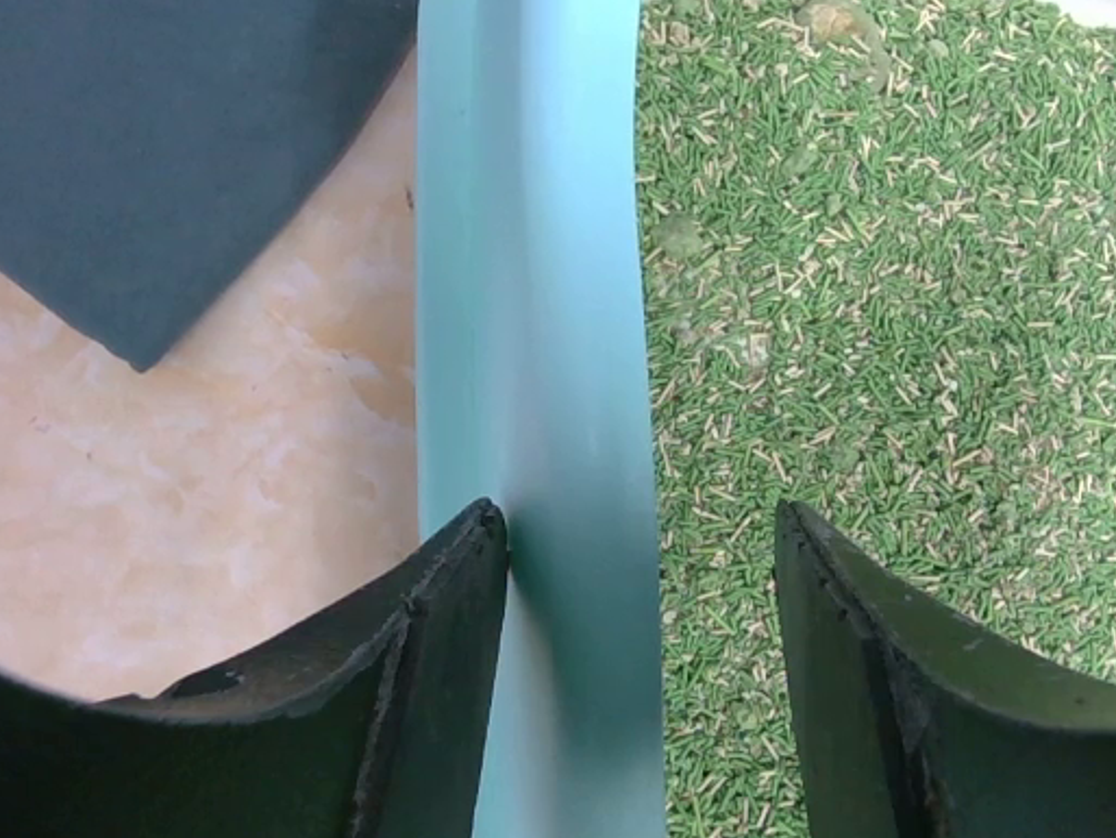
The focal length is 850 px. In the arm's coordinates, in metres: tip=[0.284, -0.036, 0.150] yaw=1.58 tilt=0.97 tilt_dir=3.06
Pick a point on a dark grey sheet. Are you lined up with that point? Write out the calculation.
Dark grey sheet: pixel (149, 88)
Going straight down, the gripper lands at: (643, 524)
Error right in the picture: about -0.133 m
Error up in the picture: about 0.122 m
Picture right, in the arm's axes = (cos(yaw), sin(yaw)) = (cos(1.58), sin(1.58)) = (-0.009, 1.000)
Picture up, in the arm's axes = (-sin(yaw), cos(yaw)) = (-1.000, -0.009)
Move = error right * picture right + error up * picture up = -0.133 * (-0.009, 1.000) + 0.122 * (-1.000, -0.009) = (-0.121, -0.134) m
Goal = tip + move = (0.284, -0.036) + (-0.121, -0.134) = (0.163, -0.170) m
Length of the move = sqrt((-0.121)^2 + (-0.134)^2) = 0.181 m
Lined up (within 0.02 m)? 0.181 >= 0.02, so no
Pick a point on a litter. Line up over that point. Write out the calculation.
Litter: pixel (973, 325)
Going straight down, the gripper lands at: (643, 524)
Error right in the picture: about 0.126 m
Error up in the picture: about 0.061 m
Picture right, in the arm's axes = (cos(yaw), sin(yaw)) = (cos(1.58), sin(1.58)) = (-0.009, 1.000)
Picture up, in the arm's axes = (-sin(yaw), cos(yaw)) = (-1.000, -0.009)
Move = error right * picture right + error up * picture up = 0.126 * (-0.009, 1.000) + 0.061 * (-1.000, -0.009) = (-0.062, 0.125) m
Goal = tip + move = (0.284, -0.036) + (-0.062, 0.125) = (0.222, 0.089) m
Length of the move = sqrt((-0.062)^2 + 0.125^2) = 0.140 m
Already lined up (within 0.02 m)? 0.140 >= 0.02, so no
